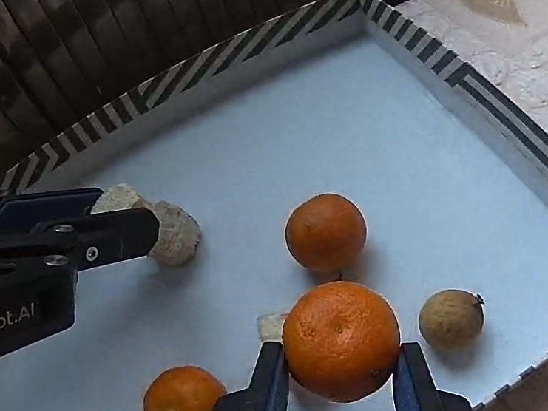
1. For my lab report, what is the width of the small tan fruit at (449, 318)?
roughly 2.4 centimeters
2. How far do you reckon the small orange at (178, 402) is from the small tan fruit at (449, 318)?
roughly 10.2 centimeters
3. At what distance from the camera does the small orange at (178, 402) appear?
roughly 15.1 centimeters
